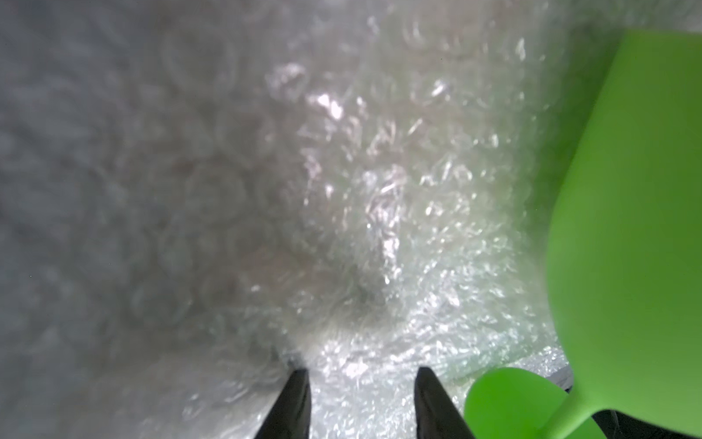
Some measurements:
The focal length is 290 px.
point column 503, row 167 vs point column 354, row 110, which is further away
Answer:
Point column 503, row 167
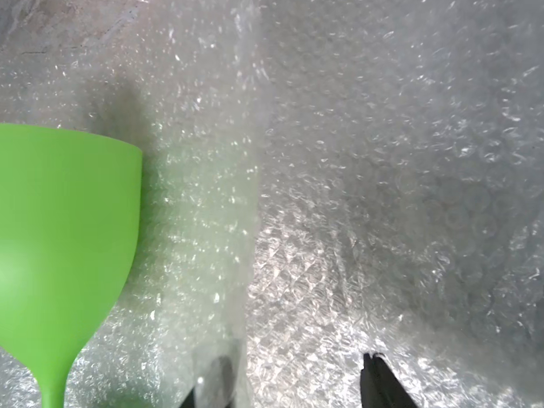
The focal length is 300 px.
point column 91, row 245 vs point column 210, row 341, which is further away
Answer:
Point column 210, row 341
